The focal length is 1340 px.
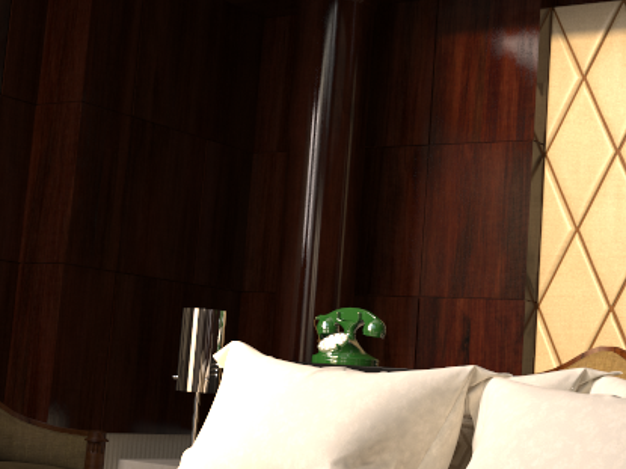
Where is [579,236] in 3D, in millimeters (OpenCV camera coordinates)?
(1005, 5, 5021)

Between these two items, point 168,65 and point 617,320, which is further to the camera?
point 168,65

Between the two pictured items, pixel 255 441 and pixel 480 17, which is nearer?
pixel 255 441

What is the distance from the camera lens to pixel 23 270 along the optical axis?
5.04 m

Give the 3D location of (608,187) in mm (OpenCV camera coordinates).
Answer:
(1103, -175, 4970)

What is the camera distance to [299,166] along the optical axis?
205 inches

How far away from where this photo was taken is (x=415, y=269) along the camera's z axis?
5.30 meters

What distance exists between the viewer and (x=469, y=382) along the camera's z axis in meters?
2.08

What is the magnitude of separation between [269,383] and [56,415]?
9.55 feet

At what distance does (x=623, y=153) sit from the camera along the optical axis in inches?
195

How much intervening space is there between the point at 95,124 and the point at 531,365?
6.16 feet

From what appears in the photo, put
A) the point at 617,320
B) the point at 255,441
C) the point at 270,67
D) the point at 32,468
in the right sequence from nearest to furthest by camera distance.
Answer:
the point at 255,441
the point at 32,468
the point at 617,320
the point at 270,67

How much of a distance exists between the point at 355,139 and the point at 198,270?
2.88 ft

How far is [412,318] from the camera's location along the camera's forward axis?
5.27 metres

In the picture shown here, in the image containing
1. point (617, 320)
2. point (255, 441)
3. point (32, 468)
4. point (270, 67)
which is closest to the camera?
point (255, 441)

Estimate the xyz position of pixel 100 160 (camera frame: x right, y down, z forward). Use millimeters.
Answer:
(-805, -281, 5070)

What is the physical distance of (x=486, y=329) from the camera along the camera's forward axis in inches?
200

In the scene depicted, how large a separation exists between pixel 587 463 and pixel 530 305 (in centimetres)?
331

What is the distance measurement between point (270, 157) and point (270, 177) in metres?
0.09

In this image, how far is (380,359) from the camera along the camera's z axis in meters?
5.33

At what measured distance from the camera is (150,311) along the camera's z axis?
5.30 meters

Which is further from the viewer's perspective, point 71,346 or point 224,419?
point 71,346

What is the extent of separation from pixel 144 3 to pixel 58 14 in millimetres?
347
